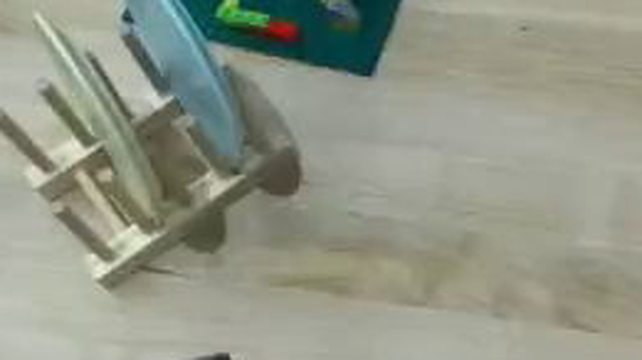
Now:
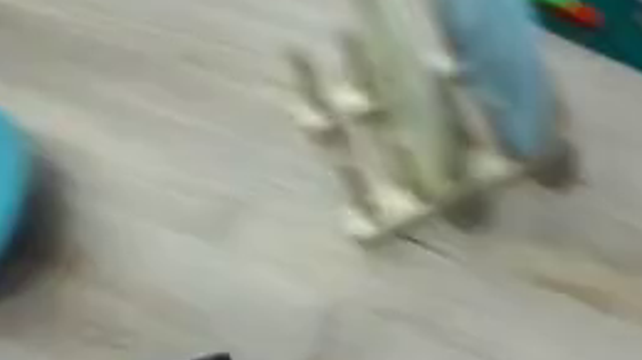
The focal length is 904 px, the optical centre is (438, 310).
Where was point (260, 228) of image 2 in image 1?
[4, 291]
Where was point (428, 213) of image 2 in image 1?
[164, 242]
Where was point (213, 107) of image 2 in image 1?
out of view
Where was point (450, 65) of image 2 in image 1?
[160, 99]
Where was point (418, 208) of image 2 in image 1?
[152, 239]
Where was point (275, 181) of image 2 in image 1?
[12, 244]
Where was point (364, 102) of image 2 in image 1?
[81, 151]
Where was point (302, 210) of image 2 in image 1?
[43, 266]
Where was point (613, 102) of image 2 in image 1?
[322, 104]
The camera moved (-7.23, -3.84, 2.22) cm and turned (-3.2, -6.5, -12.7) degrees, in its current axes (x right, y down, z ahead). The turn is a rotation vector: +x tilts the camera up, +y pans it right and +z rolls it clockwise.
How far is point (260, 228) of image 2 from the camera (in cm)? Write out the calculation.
In image 1: (4, 291)
Lens distortion: small
Corrected for the turn = (4, 291) rotated by (3.2, 6.5, 12.7) degrees = (141, 162)
Parallax in x = 141 − 260 = -119 px
Pixels from centre = 141 − 438 = -297 px
Depth = (focal length × move right − pixels from centre × move ahead) ÷ parallax = (904 × (-7.23) − (-297) × 2.22) ÷ (-119) = (-6535.92 − (-659.34)) ÷ (-119) = -5876.58 ÷ (-119) = 49.4 cm
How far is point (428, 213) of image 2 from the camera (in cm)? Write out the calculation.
In image 1: (164, 242)
Lens distortion: small
Corrected for the turn = (164, 242) rotated by (3.2, 6.5, 12.7) degrees = (297, 147)
Parallax in x = 297 − 428 = -131 px
Pixels from centre = 297 − 438 = -141 px
Depth = (focal length × move right − pixels from centre × move ahead) ÷ parallax = (904 × (-7.23) − (-141) × 2.22) ÷ (-131) = (-6535.92 − (-313.02)) ÷ (-131) = -6222.9 ÷ (-131) = 47.5 cm
